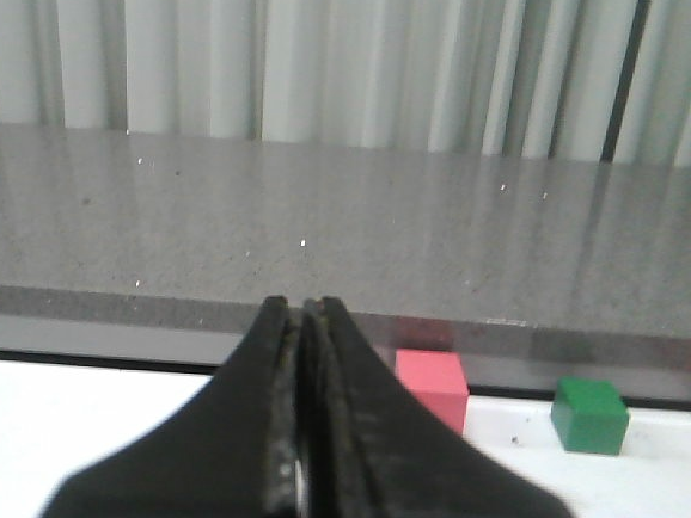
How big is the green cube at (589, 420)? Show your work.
Real size ≈ 6.4 cm
Edge pixels: (586, 451), (593, 381)
Size in the image = √((593 - 586)² + (451 - 381)²) = 70 px
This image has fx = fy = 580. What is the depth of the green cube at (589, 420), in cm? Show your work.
Distance = focal length × real size / size in the image = 580 × 6.4 / 70 = 53.0 cm
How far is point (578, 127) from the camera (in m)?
1.153
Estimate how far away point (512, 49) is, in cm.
109.9
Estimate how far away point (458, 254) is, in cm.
72.3
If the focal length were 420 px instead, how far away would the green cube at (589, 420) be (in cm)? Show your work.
Distance = focal length × real size / size in the image = 420 × 6.4 / 70 = 38.4 cm
